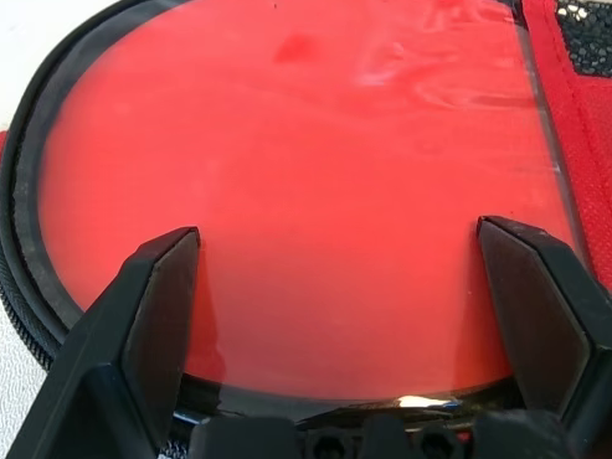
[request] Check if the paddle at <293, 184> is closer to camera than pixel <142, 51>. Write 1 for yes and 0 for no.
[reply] 1
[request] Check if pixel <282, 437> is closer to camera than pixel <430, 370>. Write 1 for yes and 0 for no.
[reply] 1
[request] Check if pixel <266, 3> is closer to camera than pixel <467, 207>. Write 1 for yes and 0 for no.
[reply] 0
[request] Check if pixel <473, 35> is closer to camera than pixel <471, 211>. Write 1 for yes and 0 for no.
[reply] 0
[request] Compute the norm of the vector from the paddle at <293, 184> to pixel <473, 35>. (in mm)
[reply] Roughly 84 millimetres
